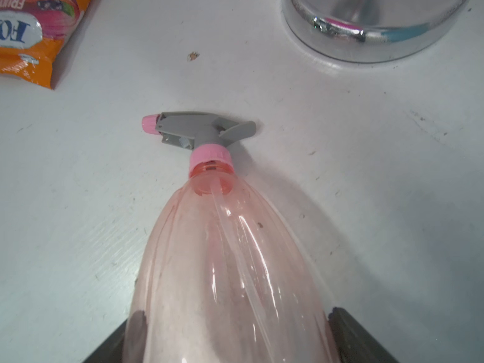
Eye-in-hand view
<question>From the wrist camera, does the colourful snack packet show up left or right of the gripper?</question>
<answer>left</answer>
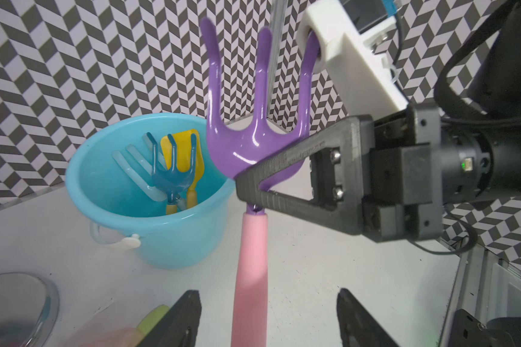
<question>From the wrist camera, does the blue bucket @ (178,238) show up left or right of the gripper?</question>
<answer>left</answer>
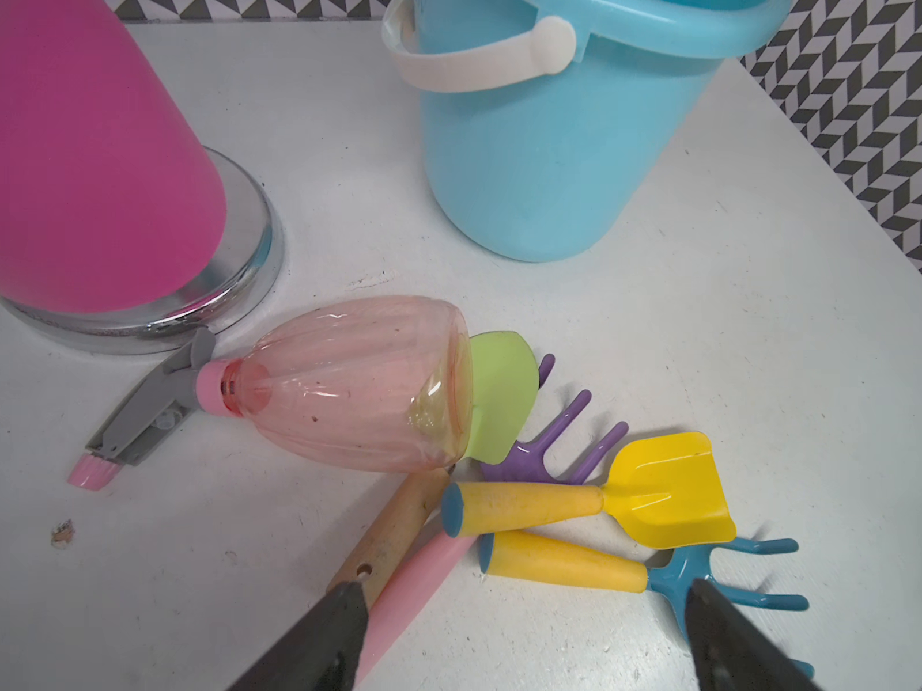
<question>From the wrist camera, does the blue bucket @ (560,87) show up left or right of the gripper?</question>
<answer>right</answer>
